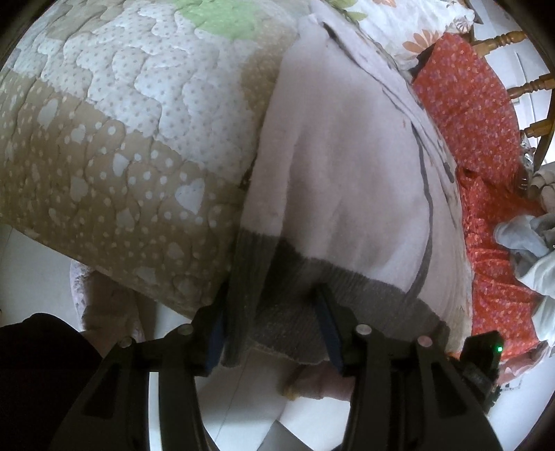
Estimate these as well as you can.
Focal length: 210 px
| estimated depth of the spot at (381, 296) | 13.6 cm |
| measured depth of the spot at (385, 368) | 5.0 cm |
| direct distance the spot at (301, 357)–the spot at (385, 368) | 9.0 cm |
| measured distance the spot at (184, 160) to the spot at (184, 130) | 1.4 cm |
| measured depth of the spot at (301, 357) | 12.8 cm |
| sensor-to-spot at (153, 97) distance | 6.8 cm |
